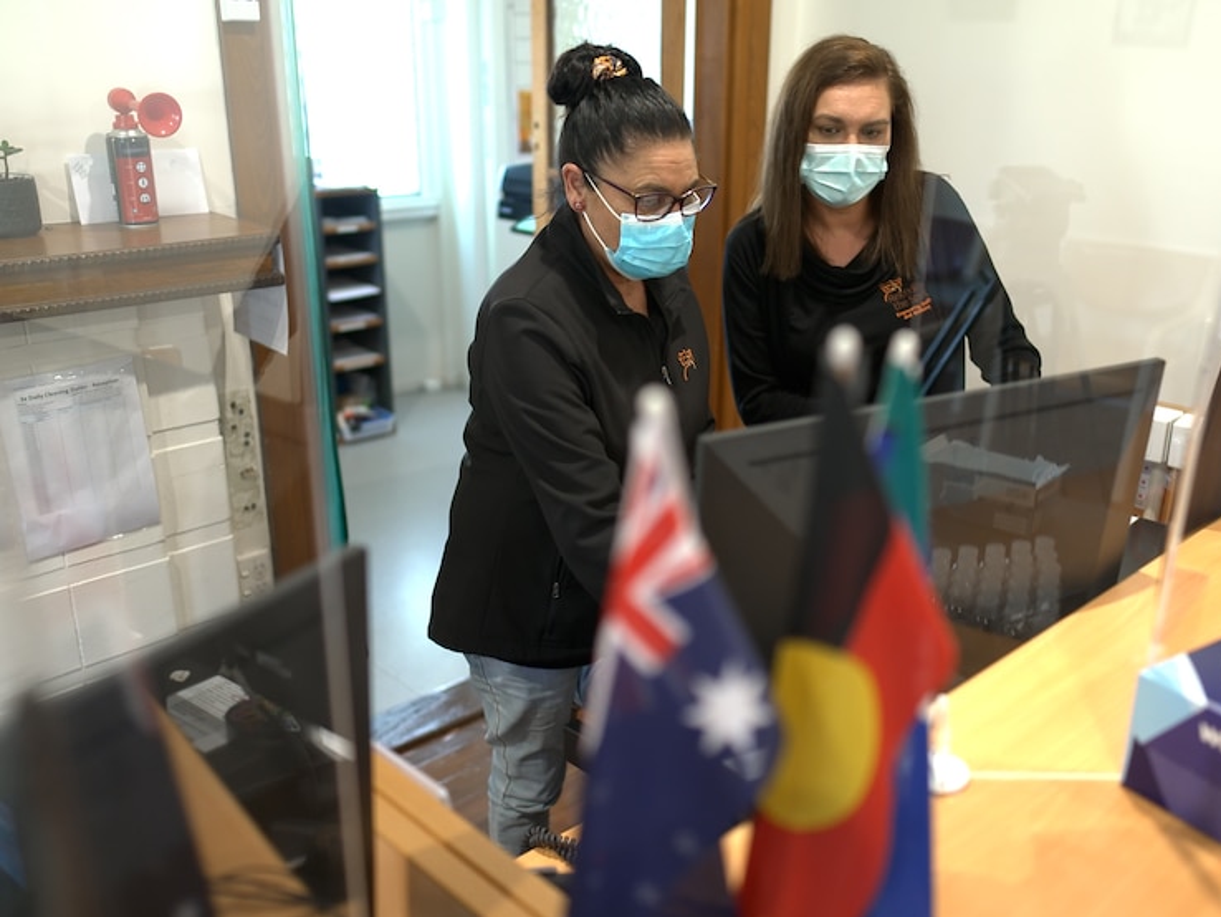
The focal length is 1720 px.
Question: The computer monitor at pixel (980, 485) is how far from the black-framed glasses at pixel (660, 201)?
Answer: 0.56 m

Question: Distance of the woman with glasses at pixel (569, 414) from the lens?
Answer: 2.05 m

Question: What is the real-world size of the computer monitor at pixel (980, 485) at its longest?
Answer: 0.50 m

